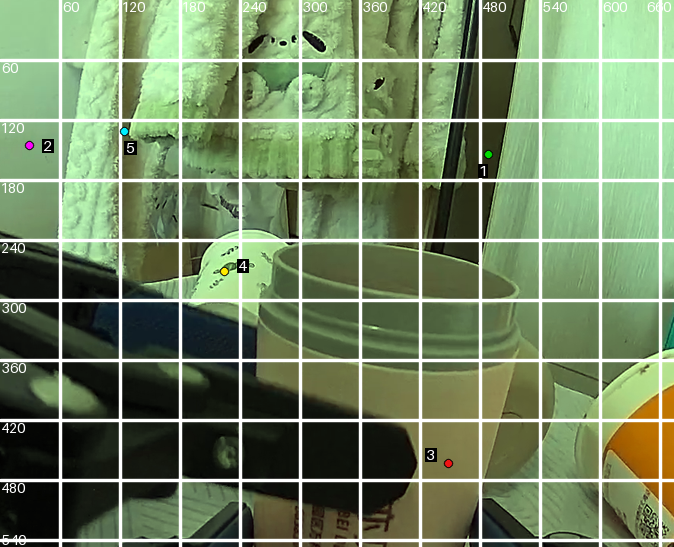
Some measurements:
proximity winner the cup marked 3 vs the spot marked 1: The cup marked 3.
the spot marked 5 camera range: 880 millimeters.
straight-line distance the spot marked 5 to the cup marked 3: 904 millimeters.
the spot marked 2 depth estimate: 1236 millimeters.
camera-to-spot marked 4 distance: 311 millimeters.
